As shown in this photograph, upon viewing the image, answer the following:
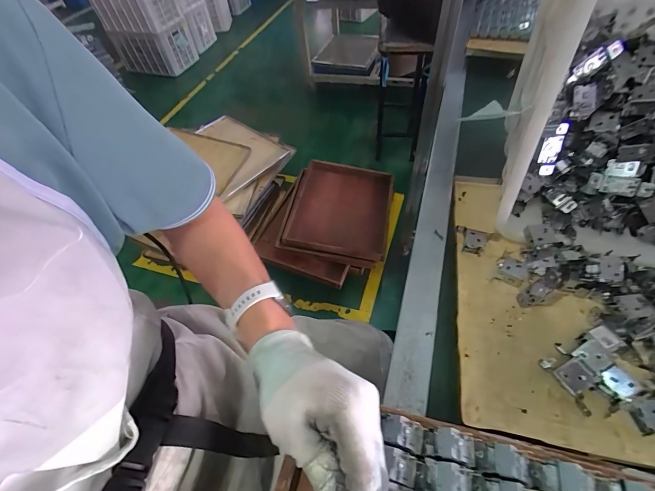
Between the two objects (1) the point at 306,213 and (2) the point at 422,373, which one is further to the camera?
(1) the point at 306,213

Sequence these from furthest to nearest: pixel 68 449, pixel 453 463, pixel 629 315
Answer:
1. pixel 629 315
2. pixel 453 463
3. pixel 68 449

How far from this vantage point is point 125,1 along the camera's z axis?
1798 mm

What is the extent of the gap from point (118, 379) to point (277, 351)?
110 mm

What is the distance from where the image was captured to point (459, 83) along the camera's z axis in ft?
2.606

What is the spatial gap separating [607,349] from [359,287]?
90.7cm

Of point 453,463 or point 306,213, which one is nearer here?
point 453,463

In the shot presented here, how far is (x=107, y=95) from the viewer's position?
0.232 m

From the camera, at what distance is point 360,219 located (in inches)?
52.83

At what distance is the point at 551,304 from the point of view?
0.437 m

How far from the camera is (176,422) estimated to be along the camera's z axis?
296 mm

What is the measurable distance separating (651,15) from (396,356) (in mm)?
674

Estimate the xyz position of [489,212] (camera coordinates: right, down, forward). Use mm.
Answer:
(274, -56, 538)

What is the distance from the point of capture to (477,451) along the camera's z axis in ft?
0.936

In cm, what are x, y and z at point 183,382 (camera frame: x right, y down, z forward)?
(-14.7, 14.0, 33.1)

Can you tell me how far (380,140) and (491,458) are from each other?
1.605 m

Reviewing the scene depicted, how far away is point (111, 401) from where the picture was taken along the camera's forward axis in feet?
0.730

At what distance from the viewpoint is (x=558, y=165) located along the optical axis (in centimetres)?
45.6

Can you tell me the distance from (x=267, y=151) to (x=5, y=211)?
1164 mm

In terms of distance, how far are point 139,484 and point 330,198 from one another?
3.880 ft

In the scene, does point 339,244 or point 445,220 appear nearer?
point 445,220

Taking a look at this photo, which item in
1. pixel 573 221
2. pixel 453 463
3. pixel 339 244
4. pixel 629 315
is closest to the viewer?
pixel 453 463

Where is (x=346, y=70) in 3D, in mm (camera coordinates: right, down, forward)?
(118, -1099, 1986)
